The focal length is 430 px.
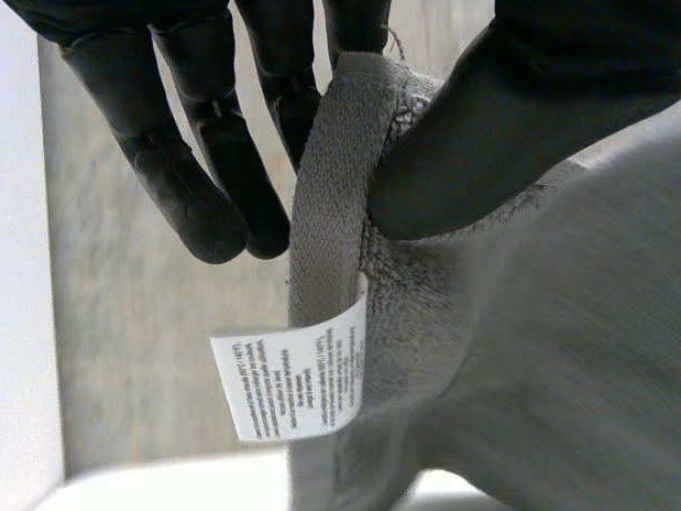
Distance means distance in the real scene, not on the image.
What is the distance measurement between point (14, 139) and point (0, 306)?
8.20 inches

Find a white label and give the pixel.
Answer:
(295, 374)

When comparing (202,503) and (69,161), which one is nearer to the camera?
(202,503)

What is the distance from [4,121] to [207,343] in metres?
0.37

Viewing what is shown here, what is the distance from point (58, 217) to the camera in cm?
60.0

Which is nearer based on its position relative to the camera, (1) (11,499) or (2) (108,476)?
(1) (11,499)

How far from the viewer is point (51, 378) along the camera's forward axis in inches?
22.21

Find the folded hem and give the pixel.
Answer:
(328, 215)

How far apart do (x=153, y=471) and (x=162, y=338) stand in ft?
0.58

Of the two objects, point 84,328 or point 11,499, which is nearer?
point 11,499

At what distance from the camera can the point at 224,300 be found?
2.016 feet

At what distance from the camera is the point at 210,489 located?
1.678 feet

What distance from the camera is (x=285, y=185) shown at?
24.68 inches

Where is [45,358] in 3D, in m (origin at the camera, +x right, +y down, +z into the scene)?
(-0.386, 0.135, 0.557)

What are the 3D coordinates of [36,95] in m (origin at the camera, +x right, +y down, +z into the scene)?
(-0.415, -0.219, 0.587)

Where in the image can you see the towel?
(558, 359)

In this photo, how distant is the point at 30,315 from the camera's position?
531 mm

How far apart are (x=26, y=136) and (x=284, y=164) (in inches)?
13.16

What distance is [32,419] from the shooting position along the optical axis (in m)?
0.52

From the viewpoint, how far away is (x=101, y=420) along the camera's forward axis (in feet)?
1.95
